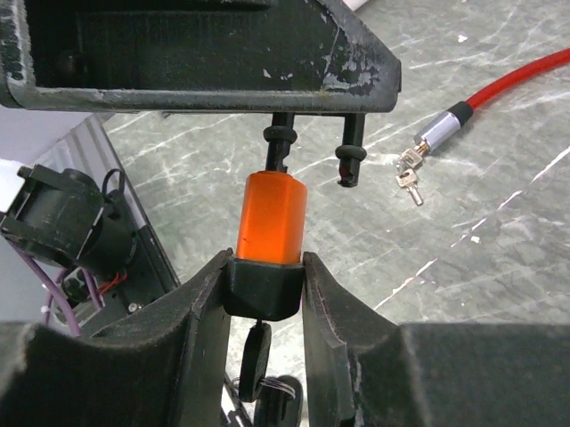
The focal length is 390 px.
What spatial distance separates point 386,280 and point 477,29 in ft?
1.06

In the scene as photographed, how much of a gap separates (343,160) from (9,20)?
95mm

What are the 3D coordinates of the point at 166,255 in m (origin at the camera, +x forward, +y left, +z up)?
(0.453, 0.139, -0.050)

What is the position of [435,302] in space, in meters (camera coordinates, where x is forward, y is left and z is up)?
(0.330, -0.128, -0.076)

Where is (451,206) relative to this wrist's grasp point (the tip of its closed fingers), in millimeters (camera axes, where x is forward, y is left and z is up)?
(214, -163, 24)

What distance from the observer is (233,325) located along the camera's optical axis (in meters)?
0.38

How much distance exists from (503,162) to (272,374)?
11.54 inches

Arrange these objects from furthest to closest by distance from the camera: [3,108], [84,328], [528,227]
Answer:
[3,108] > [84,328] > [528,227]

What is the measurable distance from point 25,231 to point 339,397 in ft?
1.20

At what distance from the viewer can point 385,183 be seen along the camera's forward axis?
399mm

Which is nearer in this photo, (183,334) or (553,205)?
(183,334)

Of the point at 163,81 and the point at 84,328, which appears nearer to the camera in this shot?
the point at 163,81

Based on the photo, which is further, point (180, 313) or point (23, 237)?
point (23, 237)

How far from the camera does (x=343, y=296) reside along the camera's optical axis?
9.6 centimetres

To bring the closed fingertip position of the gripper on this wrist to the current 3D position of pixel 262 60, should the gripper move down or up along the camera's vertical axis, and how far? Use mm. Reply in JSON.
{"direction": "up", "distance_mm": 54}

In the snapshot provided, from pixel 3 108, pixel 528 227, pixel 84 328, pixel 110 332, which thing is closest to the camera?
pixel 110 332

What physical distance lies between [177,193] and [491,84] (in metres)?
0.38

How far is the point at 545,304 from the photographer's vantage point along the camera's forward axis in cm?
30.2

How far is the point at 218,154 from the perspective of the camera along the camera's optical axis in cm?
50.0

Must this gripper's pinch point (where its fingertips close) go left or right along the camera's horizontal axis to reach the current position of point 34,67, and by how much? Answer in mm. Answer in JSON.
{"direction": "left", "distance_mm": 47}

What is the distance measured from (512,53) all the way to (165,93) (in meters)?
0.46

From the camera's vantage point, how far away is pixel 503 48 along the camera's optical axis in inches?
16.81

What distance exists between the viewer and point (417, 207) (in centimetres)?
37.4

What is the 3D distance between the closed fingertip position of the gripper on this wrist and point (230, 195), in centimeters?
31.9

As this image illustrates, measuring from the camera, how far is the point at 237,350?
1.209ft

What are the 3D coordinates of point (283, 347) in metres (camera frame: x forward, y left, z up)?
(0.355, 0.001, -0.123)

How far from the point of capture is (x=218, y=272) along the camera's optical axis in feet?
0.38
